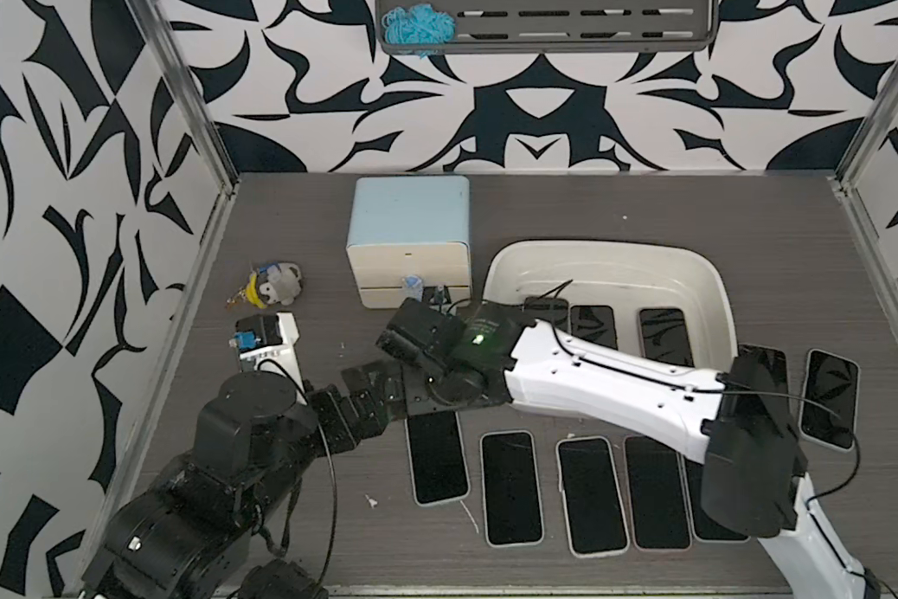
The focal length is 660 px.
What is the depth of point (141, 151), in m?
1.000
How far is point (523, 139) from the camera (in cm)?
120.9
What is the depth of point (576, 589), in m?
0.803
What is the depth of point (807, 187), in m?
1.239
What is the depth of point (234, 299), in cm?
103.5
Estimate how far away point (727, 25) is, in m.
1.035
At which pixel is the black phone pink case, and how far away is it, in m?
(509, 458), 0.885 m
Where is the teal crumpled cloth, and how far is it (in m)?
(420, 27), 0.922 m
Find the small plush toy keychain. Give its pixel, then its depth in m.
(276, 285), 1.014 m
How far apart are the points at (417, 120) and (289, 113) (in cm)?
22.6
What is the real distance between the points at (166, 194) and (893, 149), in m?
1.237
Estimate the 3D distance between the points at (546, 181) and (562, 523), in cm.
63.4
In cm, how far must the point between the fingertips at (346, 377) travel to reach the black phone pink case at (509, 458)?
29.5
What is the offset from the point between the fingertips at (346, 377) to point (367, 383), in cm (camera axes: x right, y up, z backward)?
4.2, 1.4, 9.3
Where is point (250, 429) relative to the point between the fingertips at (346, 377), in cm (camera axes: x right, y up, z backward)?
-1.4, 1.0, 22.8
